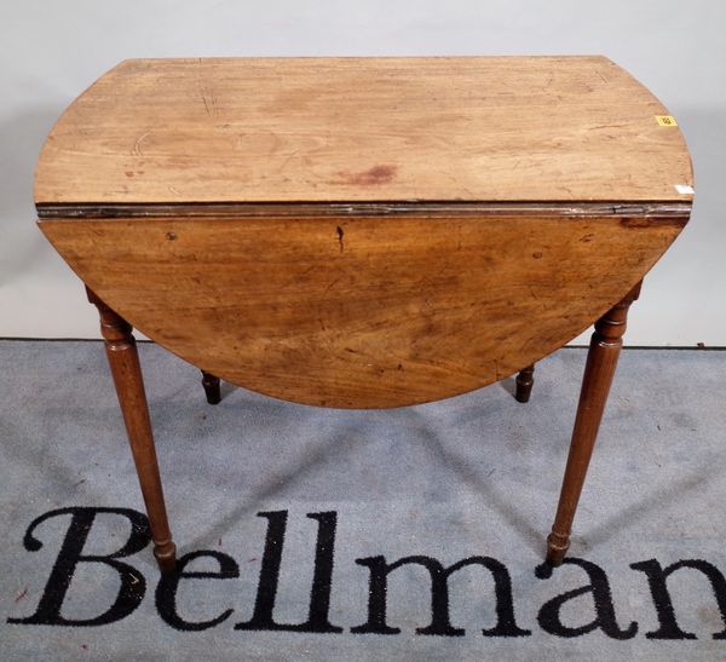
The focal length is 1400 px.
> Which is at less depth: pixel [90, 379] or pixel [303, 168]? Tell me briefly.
The closer one is pixel [303, 168].
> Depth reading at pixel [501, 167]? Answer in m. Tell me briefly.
Close to 1.89 meters.
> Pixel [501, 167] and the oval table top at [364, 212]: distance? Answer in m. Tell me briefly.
They're about 0.21 meters apart.
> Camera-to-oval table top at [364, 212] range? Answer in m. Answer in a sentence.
The camera is 1.82 meters from the oval table top at [364, 212].
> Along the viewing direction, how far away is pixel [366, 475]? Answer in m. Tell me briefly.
Depth: 2.45 meters.
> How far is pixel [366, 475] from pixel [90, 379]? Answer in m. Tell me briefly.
Roughly 0.60 meters.
